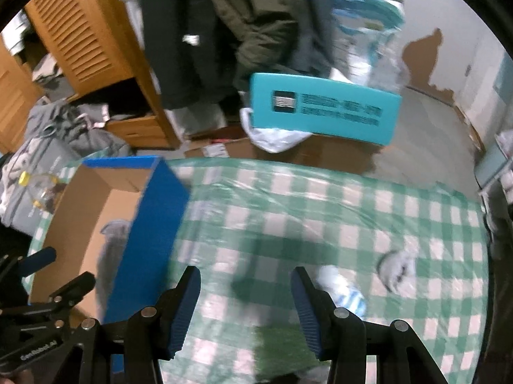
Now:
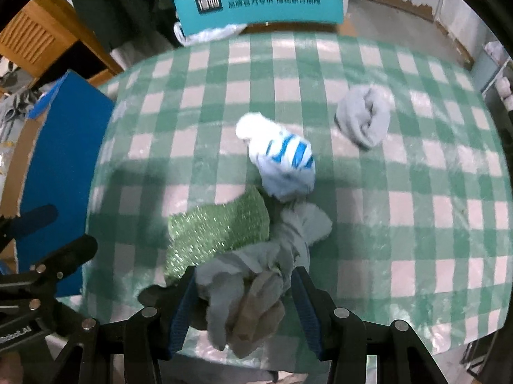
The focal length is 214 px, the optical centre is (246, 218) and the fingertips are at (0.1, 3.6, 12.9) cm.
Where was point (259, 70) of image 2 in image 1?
[331, 214]
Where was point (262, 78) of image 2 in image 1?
[332, 222]
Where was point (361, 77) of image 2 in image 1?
[400, 228]
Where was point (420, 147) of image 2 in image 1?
[426, 284]
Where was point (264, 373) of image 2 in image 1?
out of view
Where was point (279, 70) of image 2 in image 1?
[346, 216]
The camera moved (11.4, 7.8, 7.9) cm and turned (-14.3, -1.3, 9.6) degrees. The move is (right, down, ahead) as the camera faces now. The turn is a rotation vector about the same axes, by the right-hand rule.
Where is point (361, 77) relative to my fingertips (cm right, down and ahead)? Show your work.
In image 1: (400, 228)
Lens distortion: too large to triangulate
Depth ≈ 19.2 cm
Right of the camera ≈ 14.2 cm
Down from the camera ≈ -17.5 cm
From the fingertips = (right, down, depth) - fingertips = (14.2, -17.5, 19.2) - (0.1, 3.6, 12.9) = (14.1, -21.1, 6.3) cm
Between the fingers? no
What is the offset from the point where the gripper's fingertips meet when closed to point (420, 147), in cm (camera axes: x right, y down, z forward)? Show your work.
In image 1: (426, 284)
Lens distortion: too large to triangulate
Depth ≈ 17.2 cm
Right of the camera ≈ 19.9 cm
Down from the camera ≈ -8.2 cm
From the fingertips = (right, down, depth) - fingertips = (19.9, -8.2, 17.2) - (0.1, 3.6, 12.9) = (19.8, -11.8, 4.3) cm
Between the fingers? no
